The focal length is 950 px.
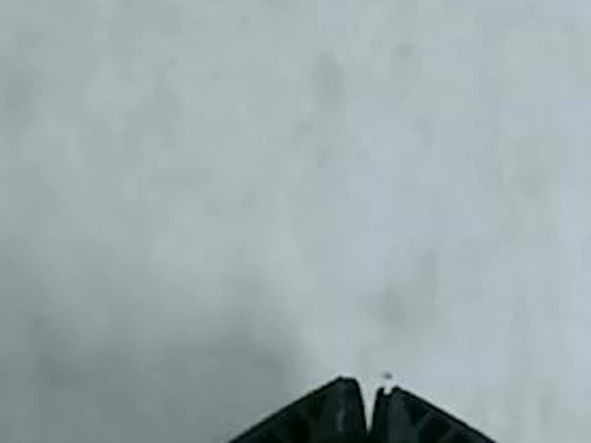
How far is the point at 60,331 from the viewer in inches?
5.28

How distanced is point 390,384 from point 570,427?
0.03 m

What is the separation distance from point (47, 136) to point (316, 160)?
0.120ft

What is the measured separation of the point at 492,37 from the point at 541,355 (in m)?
0.05

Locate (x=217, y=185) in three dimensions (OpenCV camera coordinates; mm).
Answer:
(-11, -5, 140)

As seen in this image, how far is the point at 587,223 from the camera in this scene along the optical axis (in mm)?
147

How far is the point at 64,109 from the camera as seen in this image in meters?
0.14

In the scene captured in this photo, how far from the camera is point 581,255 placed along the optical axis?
147 millimetres

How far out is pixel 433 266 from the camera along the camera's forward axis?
14.3 centimetres

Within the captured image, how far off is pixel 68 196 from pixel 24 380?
0.083 feet

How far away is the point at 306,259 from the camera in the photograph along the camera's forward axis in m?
0.14

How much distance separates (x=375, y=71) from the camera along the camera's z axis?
146 millimetres

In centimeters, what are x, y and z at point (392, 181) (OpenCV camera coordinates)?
(1.5, -0.6, 14.4)

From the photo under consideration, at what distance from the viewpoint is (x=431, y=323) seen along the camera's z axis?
0.465 ft

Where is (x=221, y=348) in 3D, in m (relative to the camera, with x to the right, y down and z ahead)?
(-0.010, 0.018, 0.137)

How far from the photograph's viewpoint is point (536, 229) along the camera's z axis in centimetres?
14.6
